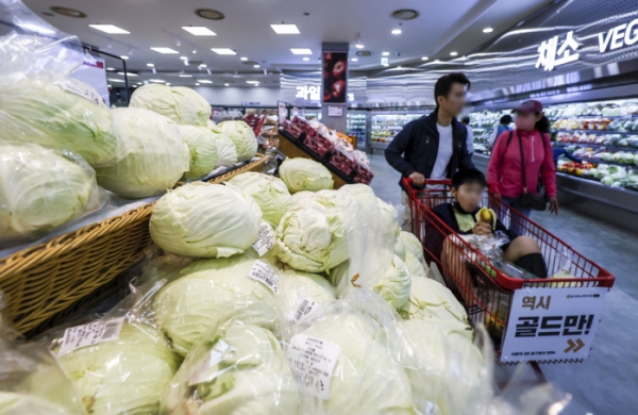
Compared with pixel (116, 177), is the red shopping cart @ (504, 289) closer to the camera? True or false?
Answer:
False
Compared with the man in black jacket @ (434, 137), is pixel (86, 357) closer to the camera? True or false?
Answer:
True
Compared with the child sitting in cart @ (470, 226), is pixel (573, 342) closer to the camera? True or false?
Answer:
True
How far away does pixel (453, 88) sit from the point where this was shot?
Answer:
Somewhere near 226.9 cm.
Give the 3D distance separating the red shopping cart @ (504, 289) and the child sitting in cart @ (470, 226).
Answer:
Just about 70.6 cm.
